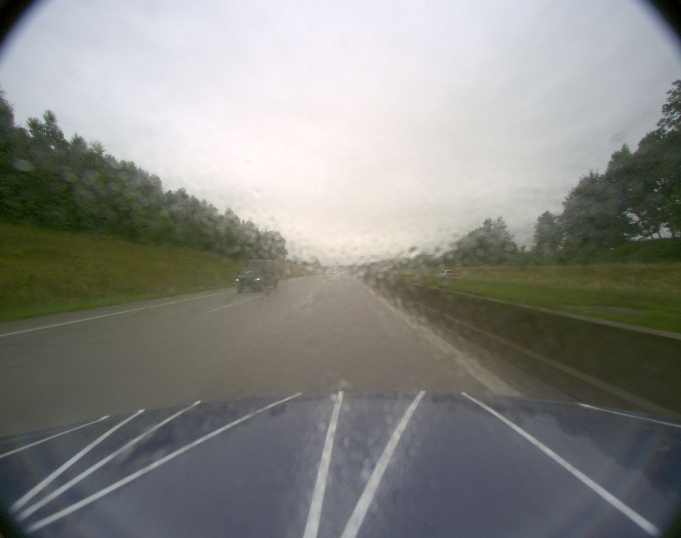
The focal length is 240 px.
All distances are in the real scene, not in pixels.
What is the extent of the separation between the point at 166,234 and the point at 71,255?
18.6m

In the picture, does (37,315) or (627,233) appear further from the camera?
(627,233)

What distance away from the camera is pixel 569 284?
2602 centimetres

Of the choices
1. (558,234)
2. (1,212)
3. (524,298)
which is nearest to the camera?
(524,298)

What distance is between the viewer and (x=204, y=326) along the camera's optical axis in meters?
7.51

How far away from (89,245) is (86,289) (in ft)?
37.6

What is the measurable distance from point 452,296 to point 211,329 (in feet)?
22.9

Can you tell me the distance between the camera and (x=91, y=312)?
1115 cm

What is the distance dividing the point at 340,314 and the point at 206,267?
99.9 ft

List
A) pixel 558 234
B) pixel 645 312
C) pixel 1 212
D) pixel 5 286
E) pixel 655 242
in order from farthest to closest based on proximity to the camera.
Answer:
pixel 558 234, pixel 655 242, pixel 1 212, pixel 5 286, pixel 645 312

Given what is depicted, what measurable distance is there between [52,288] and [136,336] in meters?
13.1

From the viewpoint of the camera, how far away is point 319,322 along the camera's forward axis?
24.9ft

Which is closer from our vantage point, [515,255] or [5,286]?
[5,286]

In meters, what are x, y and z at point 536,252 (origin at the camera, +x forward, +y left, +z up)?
(53.76, -43.66, 4.26)

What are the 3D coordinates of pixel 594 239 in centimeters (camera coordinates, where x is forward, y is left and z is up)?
(4214, -4446, 562)

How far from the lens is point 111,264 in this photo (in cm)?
2014

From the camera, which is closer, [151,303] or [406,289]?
[406,289]

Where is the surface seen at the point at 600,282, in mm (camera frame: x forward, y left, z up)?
(23801, -25737, -1091)

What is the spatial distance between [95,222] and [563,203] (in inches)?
3028

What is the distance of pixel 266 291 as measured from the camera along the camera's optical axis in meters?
20.0

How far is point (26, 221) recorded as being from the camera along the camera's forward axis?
20747 mm

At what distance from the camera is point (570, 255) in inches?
1700

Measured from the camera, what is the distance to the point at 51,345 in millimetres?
5973
